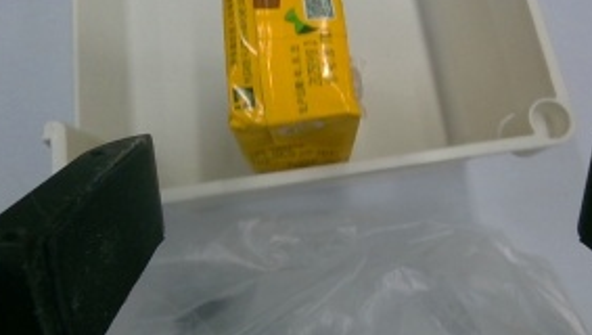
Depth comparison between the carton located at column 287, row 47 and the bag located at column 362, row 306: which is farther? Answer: the bag
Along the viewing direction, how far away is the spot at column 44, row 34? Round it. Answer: about 27 cm
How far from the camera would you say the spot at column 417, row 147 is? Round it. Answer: about 24 cm
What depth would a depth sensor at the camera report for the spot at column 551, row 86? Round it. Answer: about 17 cm
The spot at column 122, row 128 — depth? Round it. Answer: about 25 cm
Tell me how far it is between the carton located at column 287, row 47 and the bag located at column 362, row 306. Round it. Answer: about 13 cm
